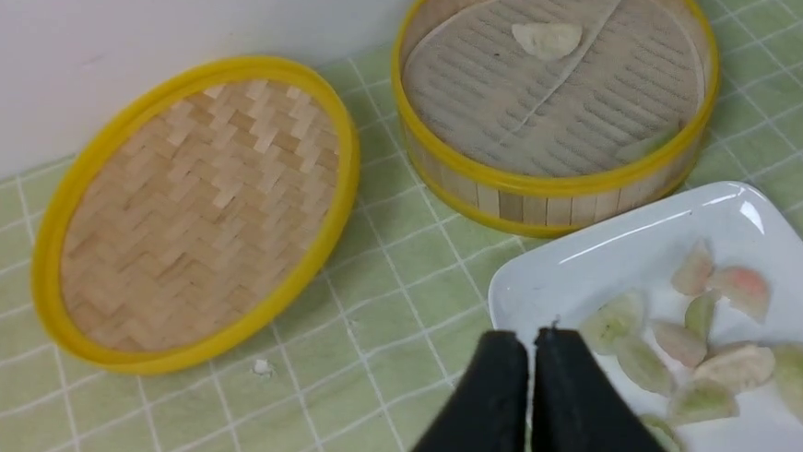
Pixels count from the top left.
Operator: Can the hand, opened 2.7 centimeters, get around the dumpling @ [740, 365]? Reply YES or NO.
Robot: NO
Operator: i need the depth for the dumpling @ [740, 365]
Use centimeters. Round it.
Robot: I'd estimate 55 centimeters.
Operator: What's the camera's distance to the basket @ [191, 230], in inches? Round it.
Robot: It's about 25 inches away.
